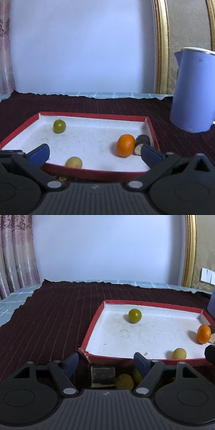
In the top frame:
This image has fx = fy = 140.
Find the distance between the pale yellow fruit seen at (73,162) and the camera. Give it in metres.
0.216 metres

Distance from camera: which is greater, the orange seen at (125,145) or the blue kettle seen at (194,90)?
the blue kettle

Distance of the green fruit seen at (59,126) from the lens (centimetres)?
33.4 centimetres

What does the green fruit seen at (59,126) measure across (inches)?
1.4 inches

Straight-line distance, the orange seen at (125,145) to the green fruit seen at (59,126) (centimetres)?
17.4 centimetres

